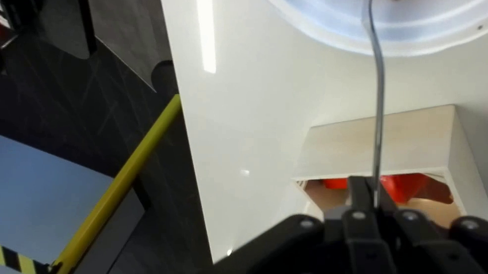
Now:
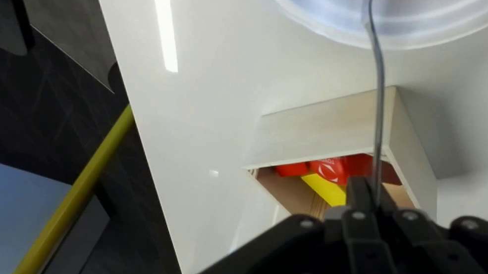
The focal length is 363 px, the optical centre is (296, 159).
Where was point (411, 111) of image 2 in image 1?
[468, 130]
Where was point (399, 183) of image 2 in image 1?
[450, 202]
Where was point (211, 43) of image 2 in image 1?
[267, 55]
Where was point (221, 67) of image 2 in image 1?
[275, 78]
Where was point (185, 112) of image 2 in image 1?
[234, 119]
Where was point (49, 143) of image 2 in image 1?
[93, 136]
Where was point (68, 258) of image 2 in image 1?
[105, 247]
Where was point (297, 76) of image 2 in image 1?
[350, 90]
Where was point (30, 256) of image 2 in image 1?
[73, 244]
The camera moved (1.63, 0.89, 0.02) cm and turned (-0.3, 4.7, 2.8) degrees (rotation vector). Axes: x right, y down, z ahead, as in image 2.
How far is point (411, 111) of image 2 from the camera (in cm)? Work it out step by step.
In image 1: (468, 130)
Lens distortion: small
Without the rotation = (468, 130) rotated by (0.3, -4.7, -2.8) degrees = (431, 122)
Disparity in x = 431 - 411 = 20 px
Pixels from centre = 431 - 296 = 135 px
Depth = (focal length * move right - pixels from centre * move ahead) / disparity = (363 * 1.63 - 135 * 0.02) / 20 = (591.69 - 2.7) / 20 = 588.99 / 20 = 29.4 cm
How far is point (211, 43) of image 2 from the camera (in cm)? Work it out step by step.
In image 1: (267, 55)
Lens distortion: small
Without the rotation = (267, 55) rotated by (0.3, -4.7, -2.8) degrees = (232, 54)
Disparity in x = 232 - 211 = 21 px
Pixels from centre = 232 - 296 = -64 px
Depth = (focal length * move right - pixels from centre * move ahead) / disparity = (363 * 1.63 - (-64) * 0.02) / 21 = (591.69 - (-1.28)) / 21 = 592.97 / 21 = 28.2 cm
